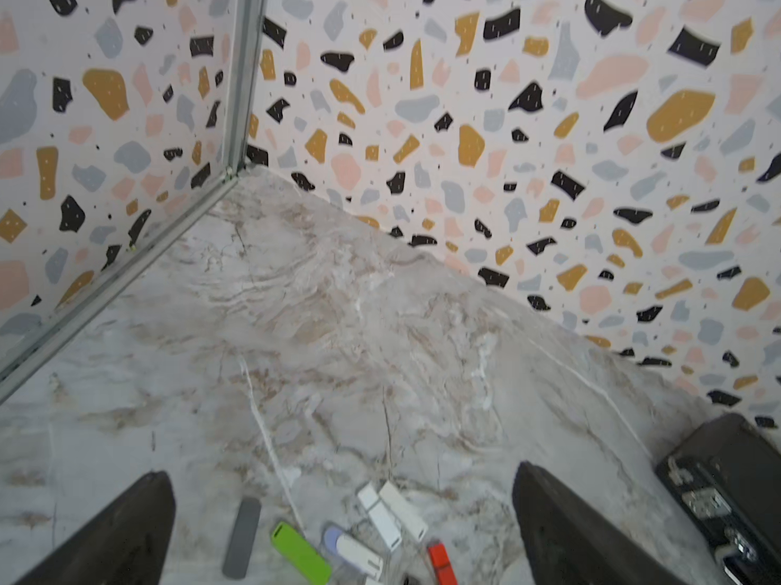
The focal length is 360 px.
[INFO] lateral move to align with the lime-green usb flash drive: Left: 4.2 centimeters.
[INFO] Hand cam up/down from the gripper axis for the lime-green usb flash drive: Down.
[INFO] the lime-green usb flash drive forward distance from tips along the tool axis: 11.3 centimeters.
